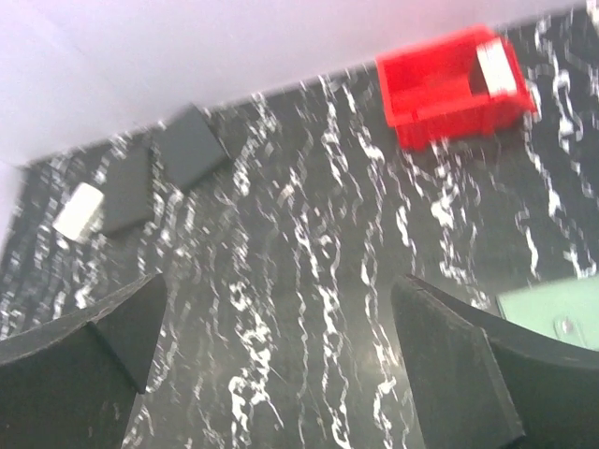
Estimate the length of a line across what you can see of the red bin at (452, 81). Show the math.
True size ≈ 13.4 cm
Edge pixels: (438, 41), (467, 135)
Apparent size = √((467 - 438)² + (135 - 41)²) = 98 px
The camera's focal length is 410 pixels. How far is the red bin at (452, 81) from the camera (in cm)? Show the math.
Depth = focal length × true size / apparent size = 410 × 13.4 / 98 = 56.1 cm
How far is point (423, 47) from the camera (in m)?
0.554
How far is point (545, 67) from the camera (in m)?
0.554
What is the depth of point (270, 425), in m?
0.505
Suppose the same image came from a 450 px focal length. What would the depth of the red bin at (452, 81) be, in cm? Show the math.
Depth = focal length × true size / apparent size = 450 × 13.4 / 98 = 61.5 cm
